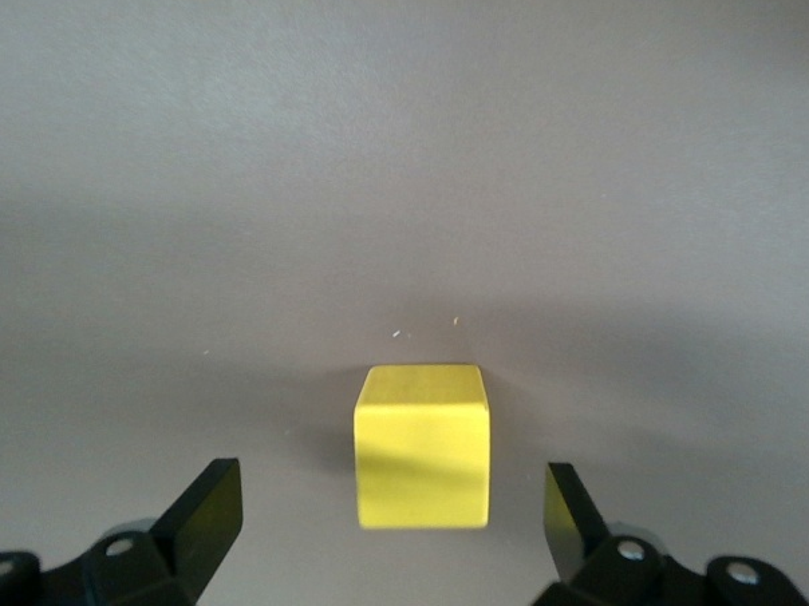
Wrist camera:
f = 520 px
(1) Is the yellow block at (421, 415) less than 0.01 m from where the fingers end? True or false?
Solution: False.
